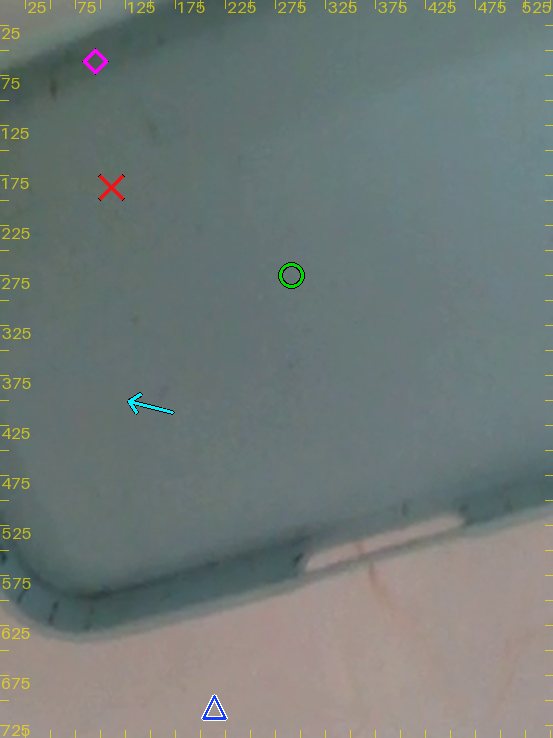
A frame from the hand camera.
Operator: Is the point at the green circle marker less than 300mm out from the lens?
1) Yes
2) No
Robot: 1
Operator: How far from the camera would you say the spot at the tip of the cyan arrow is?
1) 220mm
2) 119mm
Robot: 2
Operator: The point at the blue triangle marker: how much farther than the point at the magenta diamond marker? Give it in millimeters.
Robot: 25mm.
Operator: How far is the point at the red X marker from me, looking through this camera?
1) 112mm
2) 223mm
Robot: 1
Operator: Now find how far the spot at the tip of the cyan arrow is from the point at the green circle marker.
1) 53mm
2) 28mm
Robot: 2
